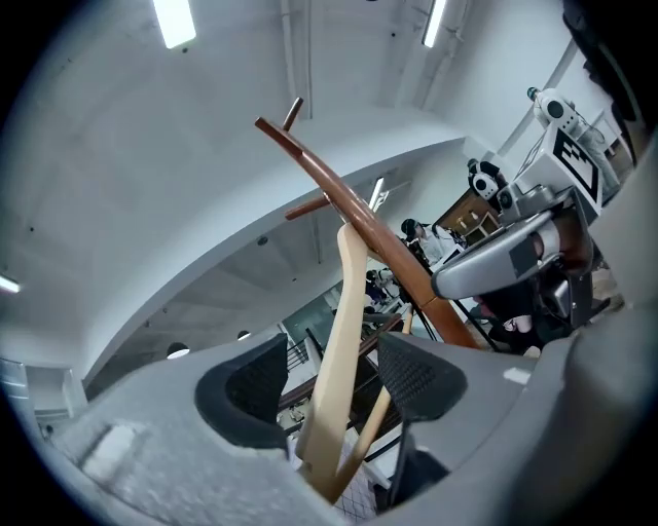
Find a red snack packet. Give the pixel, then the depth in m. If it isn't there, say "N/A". N/A
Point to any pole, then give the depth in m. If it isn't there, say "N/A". (360,211), 0.19 meters
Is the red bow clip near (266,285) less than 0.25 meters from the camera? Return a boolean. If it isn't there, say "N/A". N/A
